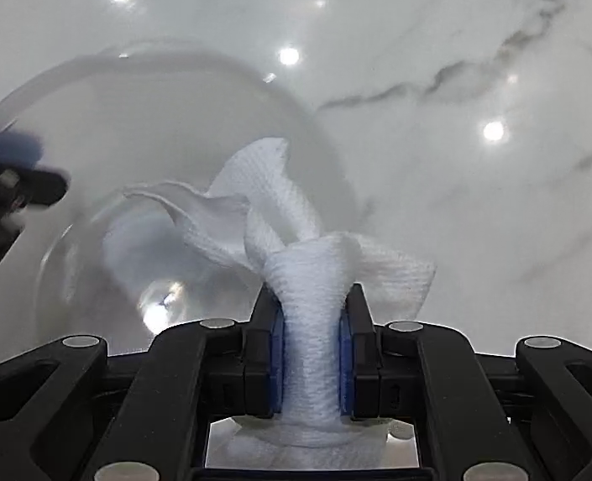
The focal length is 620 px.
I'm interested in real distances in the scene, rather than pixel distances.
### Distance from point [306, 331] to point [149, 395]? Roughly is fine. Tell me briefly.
Point [149, 395] and point [306, 331] are 5 cm apart.

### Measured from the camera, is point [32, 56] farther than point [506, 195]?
yes

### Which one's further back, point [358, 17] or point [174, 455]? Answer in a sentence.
Of the pair point [358, 17] and point [174, 455], the one farther out is point [358, 17].

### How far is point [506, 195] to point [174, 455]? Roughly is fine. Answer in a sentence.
The real-world distance between point [506, 195] and point [174, 455] is approximately 25 cm.

